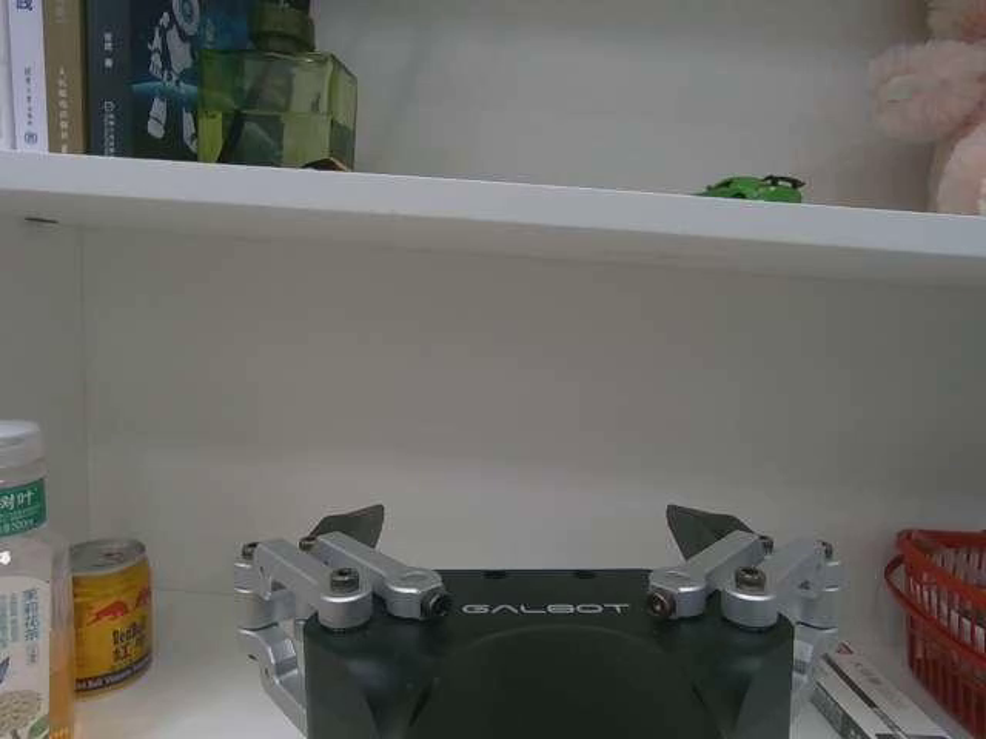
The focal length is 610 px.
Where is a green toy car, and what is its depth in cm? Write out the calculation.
Location: (752, 187)
Endpoints: (713, 184), (802, 190)
Size in pixels = √((802 − 713)² + (190 − 184)²) = 89 px
Physical size ≈ 4.7 cm
Distance = focal length × physical size / size in pixels = 610 × 4.7 / 89 = 32.2 cm
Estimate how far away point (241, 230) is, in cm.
43.1
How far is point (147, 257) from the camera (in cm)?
52.1
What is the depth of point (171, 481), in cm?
55.0
